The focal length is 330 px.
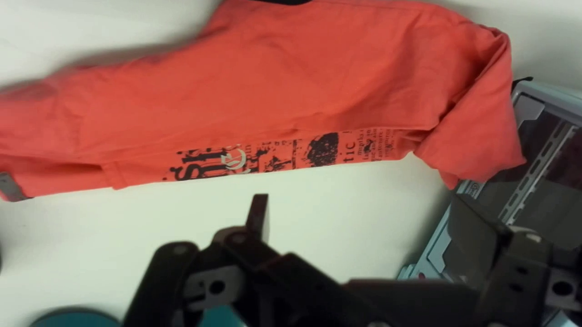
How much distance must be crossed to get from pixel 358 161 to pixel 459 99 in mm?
121

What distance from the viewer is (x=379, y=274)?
0.542 metres

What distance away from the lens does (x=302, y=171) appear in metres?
0.385

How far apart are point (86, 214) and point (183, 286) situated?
0.305 m

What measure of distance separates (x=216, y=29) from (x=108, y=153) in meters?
0.146

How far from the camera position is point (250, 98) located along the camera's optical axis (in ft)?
0.996

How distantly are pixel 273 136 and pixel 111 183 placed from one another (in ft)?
0.525

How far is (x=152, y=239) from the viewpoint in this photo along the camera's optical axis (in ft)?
1.236

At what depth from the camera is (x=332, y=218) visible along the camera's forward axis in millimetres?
439

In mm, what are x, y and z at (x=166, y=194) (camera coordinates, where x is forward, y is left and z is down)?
(351, 133, 31)

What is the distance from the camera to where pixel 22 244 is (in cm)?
33.8

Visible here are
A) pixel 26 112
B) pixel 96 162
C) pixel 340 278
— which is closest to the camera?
pixel 26 112

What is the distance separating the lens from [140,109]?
27.6cm

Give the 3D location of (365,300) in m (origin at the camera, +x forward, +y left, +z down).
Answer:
(0.079, -0.017, 0.032)

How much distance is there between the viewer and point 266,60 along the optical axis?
0.286 meters

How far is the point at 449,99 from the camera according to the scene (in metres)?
0.327

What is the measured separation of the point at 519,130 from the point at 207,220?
0.361m

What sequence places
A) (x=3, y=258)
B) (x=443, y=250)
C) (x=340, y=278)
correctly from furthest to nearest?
(x=340, y=278)
(x=443, y=250)
(x=3, y=258)

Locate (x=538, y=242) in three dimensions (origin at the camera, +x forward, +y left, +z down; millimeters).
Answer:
(115, -84, 27)

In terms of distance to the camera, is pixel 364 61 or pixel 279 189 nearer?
pixel 364 61

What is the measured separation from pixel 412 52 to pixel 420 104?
4.9cm

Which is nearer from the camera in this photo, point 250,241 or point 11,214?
point 250,241

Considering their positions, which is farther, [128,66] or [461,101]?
[461,101]
